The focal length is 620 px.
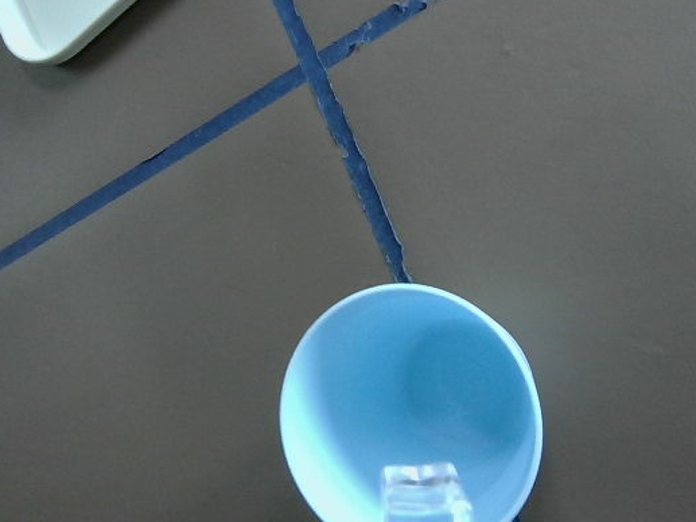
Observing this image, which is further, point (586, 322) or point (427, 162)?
point (427, 162)

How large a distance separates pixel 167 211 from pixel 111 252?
0.131 ft

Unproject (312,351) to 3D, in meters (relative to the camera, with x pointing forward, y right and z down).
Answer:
(0.192, -0.011, 0.028)

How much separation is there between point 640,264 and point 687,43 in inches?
3.36

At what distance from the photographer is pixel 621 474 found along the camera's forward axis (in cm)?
22.9

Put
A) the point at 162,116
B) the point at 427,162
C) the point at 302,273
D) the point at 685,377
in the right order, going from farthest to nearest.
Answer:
the point at 162,116
the point at 302,273
the point at 427,162
the point at 685,377

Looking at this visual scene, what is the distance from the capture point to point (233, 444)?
293 millimetres

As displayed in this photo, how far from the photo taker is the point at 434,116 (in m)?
0.263

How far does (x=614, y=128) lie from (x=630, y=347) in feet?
0.276

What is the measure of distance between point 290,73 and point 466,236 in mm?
114

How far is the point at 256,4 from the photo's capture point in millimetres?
300

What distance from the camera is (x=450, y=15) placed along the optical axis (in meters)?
0.263

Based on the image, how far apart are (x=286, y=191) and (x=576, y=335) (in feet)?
0.464

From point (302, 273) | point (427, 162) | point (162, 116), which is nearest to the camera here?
point (427, 162)

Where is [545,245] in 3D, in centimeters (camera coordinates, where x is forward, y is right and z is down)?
(24.3, 7.8, -0.6)

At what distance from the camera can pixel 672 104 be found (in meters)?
0.228

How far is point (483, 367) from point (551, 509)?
0.192 ft

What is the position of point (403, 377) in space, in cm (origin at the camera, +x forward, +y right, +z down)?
(25.1, 2.2, 4.7)

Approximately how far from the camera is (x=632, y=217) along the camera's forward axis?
0.760ft

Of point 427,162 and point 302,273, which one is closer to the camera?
point 427,162

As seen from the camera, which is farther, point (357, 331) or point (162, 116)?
point (162, 116)

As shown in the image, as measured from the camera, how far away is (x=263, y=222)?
0.293 m

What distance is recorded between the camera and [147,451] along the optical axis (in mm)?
311
